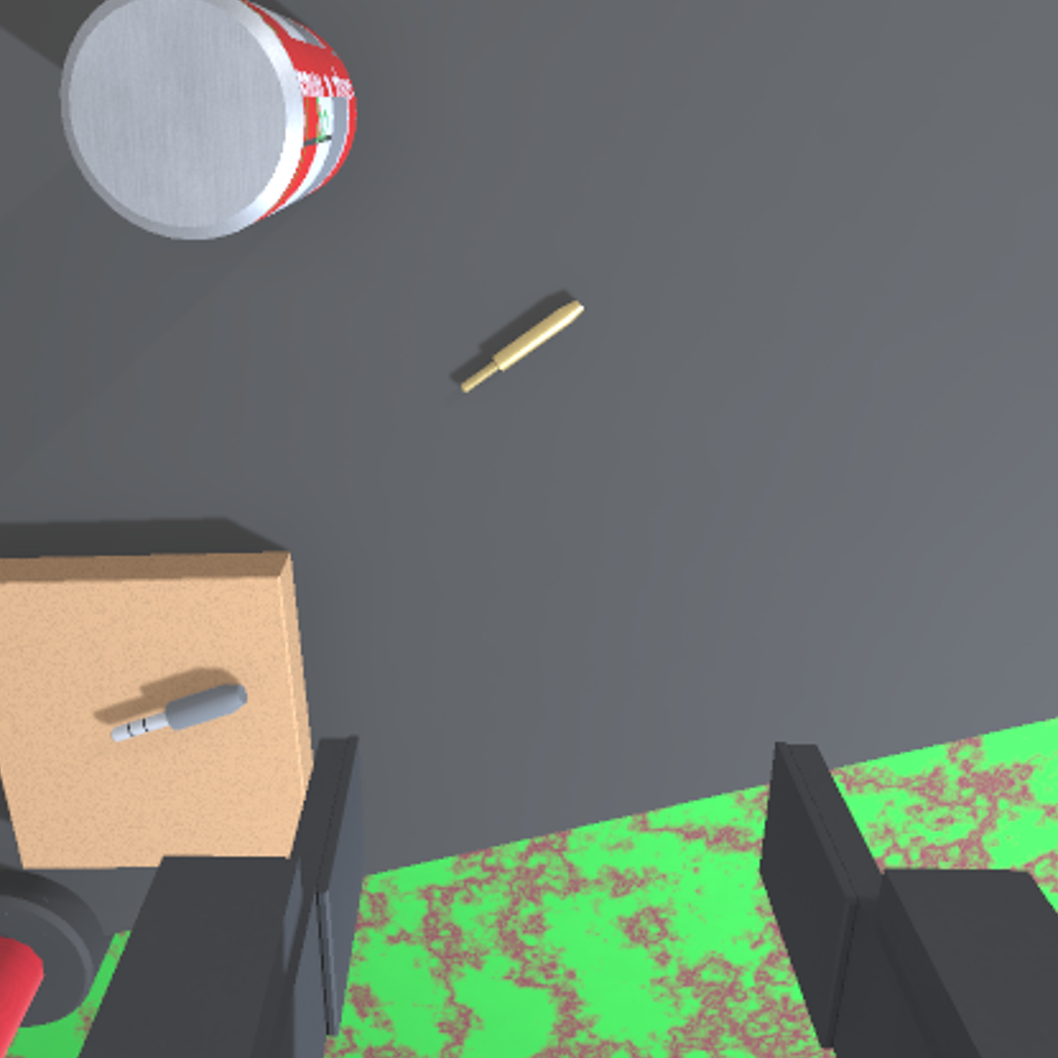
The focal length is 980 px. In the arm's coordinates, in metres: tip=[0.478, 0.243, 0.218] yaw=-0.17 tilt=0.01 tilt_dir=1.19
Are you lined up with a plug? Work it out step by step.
Plug: at (526, 342)
Spot straight below the gripper: (509, 324)
Offset right in the image ~ 0.006 m
Offset up in the image ~ -0.006 m
Image right, in the arm's axes = (cos(yaw), sin(yaw)) = (cos(-0.17), sin(-0.17)) = (0.986, -0.169)
Image up, in the arm's axes = (-sin(yaw), cos(yaw)) = (0.169, 0.986)
Move = offset right * image right + offset up * image up = 0.006 * (0.986, -0.169) + (-0.006) * (0.169, 0.986) = (0.005, -0.007) m
Target = tip + move = (0.478, 0.243) + (0.005, -0.007) = (0.483, 0.236) m
Distance to move = sqrt(0.005**2 + (-0.007)**2) = 0.009 m
Lined up (within 0.02 m)? 0.009 < 0.02, so yes
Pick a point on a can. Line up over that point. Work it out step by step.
Can: at (202, 108)
Spot straight below the gripper: (509, 324)
Offset right in the image ~ -0.085 m
Offset up in the image ~ 0.085 m
Image right, in the arm's axes = (cos(yaw), sin(yaw)) = (cos(-0.17), sin(-0.17)) = (0.986, -0.169)
Image up, in the arm's axes = (-sin(yaw), cos(yaw)) = (0.169, 0.986)
Move = offset right * image right + offset up * image up = -0.085 * (0.986, -0.169) + 0.085 * (0.169, 0.986) = (-0.069, 0.098) m
Target = tip + move = (0.478, 0.243) + (-0.069, 0.098) = (0.409, 0.341) m
Distance to move = sqrt((-0.069)**2 + 0.098**2) = 0.120 m
Lined up before moving (within 0.02 m)? 0.120 >= 0.02, so no
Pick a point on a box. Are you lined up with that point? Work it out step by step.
Box: at (123, 666)
Spot straight below the gripper: (509, 324)
Offset right in the image ~ -0.171 m
Offset up in the image ~ -0.147 m
Image right, in the arm's axes = (cos(yaw), sin(yaw)) = (cos(-0.17), sin(-0.17)) = (0.986, -0.169)
Image up, in the arm's axes = (-sin(yaw), cos(yaw)) = (0.169, 0.986)
Move = offset right * image right + offset up * image up = -0.171 * (0.986, -0.169) + (-0.147) * (0.169, 0.986) = (-0.193, -0.116) m
Target = tip + move = (0.478, 0.243) + (-0.193, -0.116) = (0.285, 0.127) m
Distance to move = sqrt((-0.193)**2 + (-0.116)**2) = 0.225 m
Lined up (within 0.02 m)? 0.225 >= 0.02, so no
